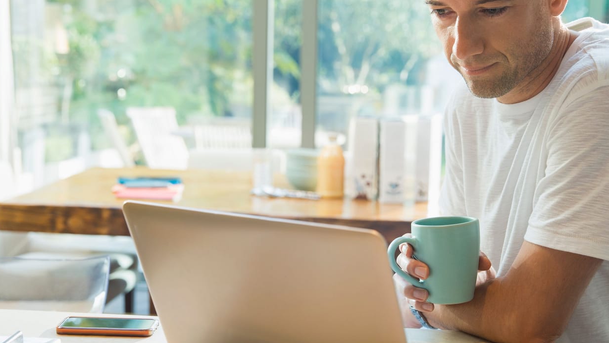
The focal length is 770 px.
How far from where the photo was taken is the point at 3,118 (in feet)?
14.3

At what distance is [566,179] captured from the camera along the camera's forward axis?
1.01 m

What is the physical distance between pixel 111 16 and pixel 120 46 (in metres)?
0.18

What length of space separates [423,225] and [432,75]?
3410mm

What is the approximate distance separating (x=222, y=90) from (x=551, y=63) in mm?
3317

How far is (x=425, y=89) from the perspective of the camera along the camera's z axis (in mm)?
4276

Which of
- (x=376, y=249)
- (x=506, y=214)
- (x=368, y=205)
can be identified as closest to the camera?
(x=376, y=249)

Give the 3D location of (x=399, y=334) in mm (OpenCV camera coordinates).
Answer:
(80, 139, 663)

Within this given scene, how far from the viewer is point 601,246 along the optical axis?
3.18 ft

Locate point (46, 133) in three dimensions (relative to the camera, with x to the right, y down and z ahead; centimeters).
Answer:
(-157, -23, 461)

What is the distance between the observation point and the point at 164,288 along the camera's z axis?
31.7 inches

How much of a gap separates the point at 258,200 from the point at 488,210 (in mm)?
1164

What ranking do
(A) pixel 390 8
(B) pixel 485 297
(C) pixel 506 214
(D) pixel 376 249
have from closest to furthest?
(D) pixel 376 249, (B) pixel 485 297, (C) pixel 506 214, (A) pixel 390 8

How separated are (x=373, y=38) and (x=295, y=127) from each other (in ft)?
2.13

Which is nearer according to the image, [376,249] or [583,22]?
[376,249]

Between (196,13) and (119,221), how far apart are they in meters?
2.43

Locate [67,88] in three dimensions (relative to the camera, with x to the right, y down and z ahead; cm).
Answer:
(-142, -50, 455)

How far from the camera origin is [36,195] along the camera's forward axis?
2365mm

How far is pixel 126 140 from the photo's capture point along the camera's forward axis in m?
4.51

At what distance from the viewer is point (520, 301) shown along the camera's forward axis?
0.98m

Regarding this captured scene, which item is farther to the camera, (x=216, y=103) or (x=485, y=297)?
(x=216, y=103)

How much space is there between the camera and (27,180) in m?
4.59
